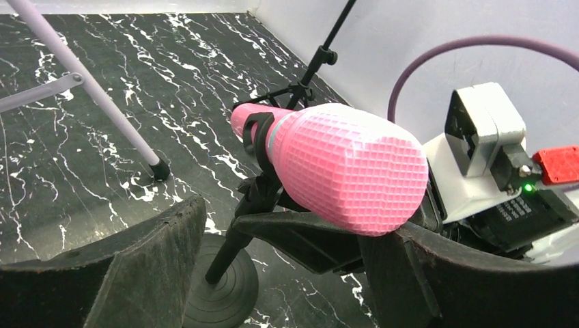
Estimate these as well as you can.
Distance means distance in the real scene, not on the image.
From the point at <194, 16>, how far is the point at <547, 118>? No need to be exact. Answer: About 762 mm.
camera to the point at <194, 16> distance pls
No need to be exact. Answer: About 682 mm.
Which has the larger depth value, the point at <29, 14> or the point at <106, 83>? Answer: The point at <106, 83>.
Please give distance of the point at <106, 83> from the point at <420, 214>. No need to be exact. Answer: About 472 mm.
